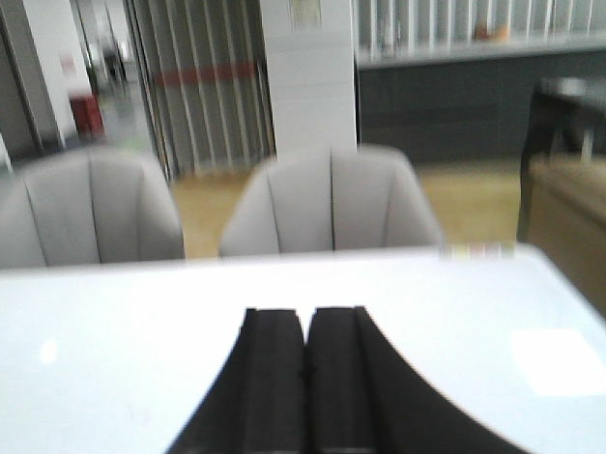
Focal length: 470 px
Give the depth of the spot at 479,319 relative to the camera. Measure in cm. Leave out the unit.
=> 72.0
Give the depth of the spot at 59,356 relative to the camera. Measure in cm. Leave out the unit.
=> 71.9
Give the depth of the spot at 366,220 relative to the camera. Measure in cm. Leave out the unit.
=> 106.9
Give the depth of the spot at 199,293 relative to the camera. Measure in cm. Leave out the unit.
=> 85.0
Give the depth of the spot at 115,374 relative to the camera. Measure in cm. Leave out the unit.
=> 67.3
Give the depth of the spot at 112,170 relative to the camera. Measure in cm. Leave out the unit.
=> 122.1
